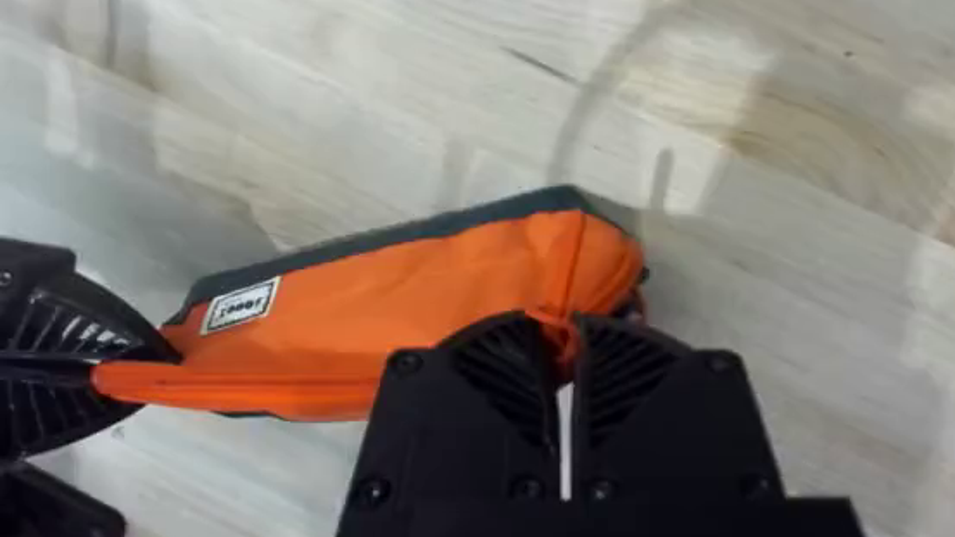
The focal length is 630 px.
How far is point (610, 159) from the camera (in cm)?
28.3
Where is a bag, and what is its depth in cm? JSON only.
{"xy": [399, 303], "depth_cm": 25.2}
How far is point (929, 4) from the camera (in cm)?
23.9
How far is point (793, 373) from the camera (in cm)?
29.4
